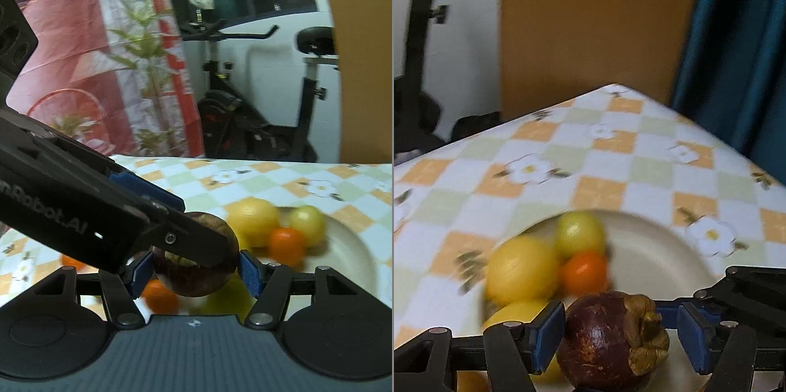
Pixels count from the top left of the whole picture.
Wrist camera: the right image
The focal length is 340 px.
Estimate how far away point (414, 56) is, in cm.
66.8
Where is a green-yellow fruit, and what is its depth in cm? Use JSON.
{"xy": [578, 233], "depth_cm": 27.0}
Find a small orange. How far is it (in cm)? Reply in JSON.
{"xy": [586, 271], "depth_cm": 24.8}
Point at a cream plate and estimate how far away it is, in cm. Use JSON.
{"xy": [663, 249], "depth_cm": 30.7}
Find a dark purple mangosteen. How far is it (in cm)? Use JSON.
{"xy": [613, 340], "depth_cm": 13.7}
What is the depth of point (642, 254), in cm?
30.9
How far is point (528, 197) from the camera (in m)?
0.351
